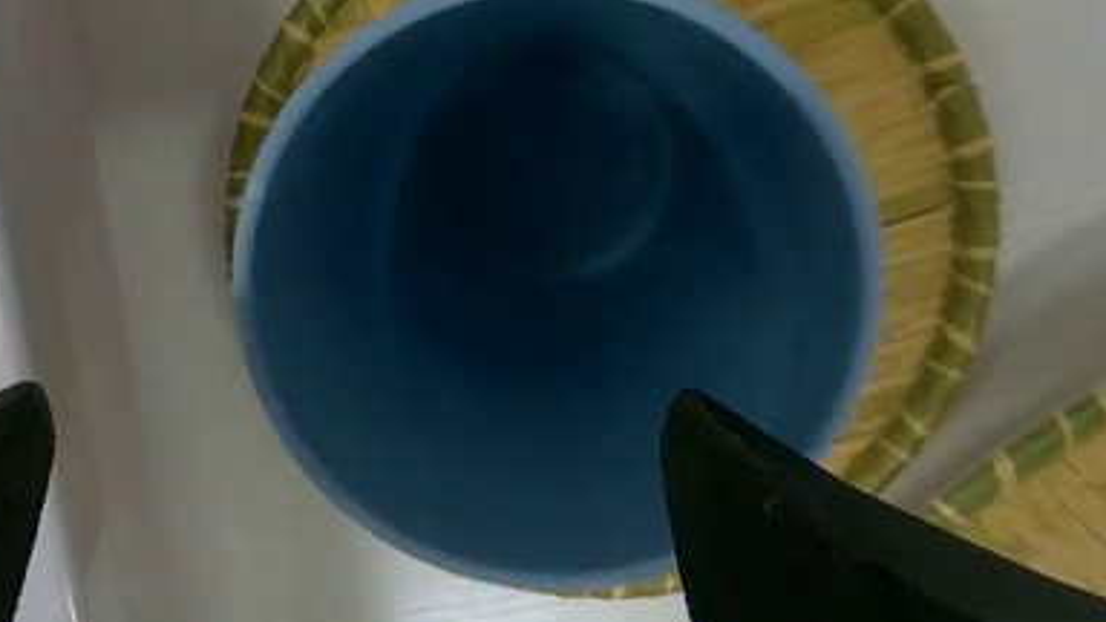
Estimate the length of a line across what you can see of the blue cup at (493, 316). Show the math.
Physical size ~ 8.6 cm
Endpoints: (302, 461), (807, 78)
Apparent size = sqrt((807 - 302)**2 + (461 - 78)**2) = 634 px
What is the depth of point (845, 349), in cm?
15.2
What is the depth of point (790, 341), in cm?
17.7
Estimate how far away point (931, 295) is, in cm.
25.6
